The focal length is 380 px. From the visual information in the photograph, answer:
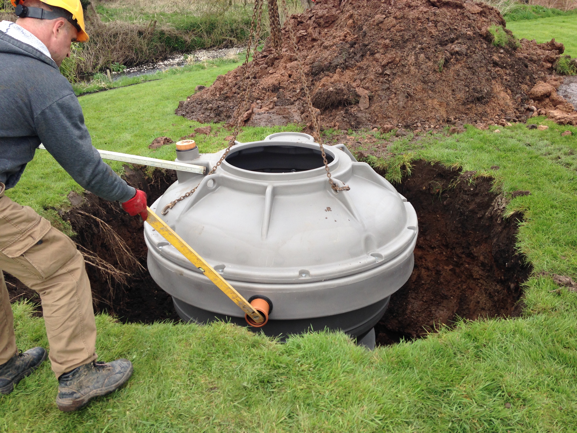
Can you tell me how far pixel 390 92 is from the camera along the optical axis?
19.9 ft

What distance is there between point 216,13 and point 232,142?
18.4 m

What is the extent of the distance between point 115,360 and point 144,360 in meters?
0.17

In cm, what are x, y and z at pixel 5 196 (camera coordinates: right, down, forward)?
(-130, -9, 175)

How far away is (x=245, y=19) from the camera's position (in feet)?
62.8

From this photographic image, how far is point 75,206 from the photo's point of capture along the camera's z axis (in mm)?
4074

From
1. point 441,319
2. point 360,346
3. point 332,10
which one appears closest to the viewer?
point 360,346

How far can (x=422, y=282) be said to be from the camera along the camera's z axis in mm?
4516

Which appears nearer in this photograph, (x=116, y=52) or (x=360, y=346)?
(x=360, y=346)

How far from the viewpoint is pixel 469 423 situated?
1875 mm

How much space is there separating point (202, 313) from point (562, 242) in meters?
3.05

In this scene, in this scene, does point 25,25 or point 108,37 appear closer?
point 25,25

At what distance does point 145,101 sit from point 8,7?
708 centimetres

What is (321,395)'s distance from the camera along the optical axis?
200cm

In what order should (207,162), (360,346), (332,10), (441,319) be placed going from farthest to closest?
(332,10) > (441,319) > (207,162) > (360,346)

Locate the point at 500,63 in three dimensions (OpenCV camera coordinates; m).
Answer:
(3.70, -2.68, 6.66)

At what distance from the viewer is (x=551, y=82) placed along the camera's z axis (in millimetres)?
6996

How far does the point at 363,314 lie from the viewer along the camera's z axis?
111 inches

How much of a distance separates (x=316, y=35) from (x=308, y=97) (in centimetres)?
560

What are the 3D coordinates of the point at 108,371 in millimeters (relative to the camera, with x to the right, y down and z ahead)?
(-975, 843, 2066)

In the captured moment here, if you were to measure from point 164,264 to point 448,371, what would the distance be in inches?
76.4

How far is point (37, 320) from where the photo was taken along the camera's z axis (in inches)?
105
